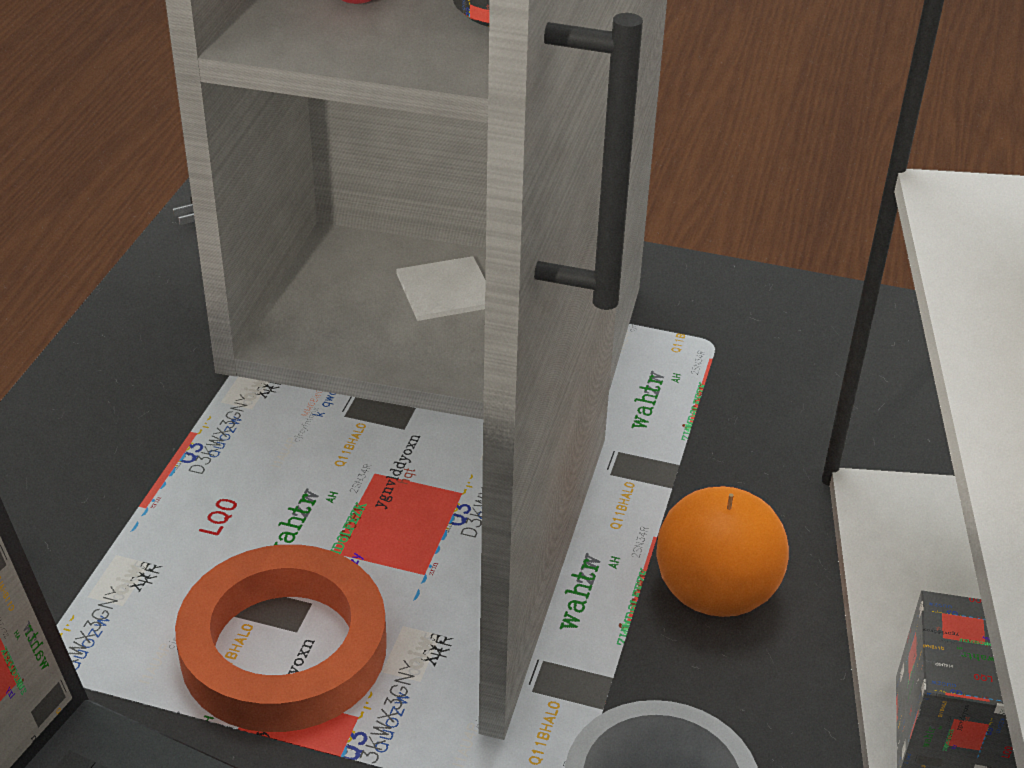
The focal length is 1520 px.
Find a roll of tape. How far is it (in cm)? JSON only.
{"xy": [291, 691], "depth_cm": 78.6}
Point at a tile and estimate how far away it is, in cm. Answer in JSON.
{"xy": [443, 287], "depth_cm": 106.4}
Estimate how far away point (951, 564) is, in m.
0.884
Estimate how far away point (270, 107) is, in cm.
99.2
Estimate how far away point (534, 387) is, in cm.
67.9
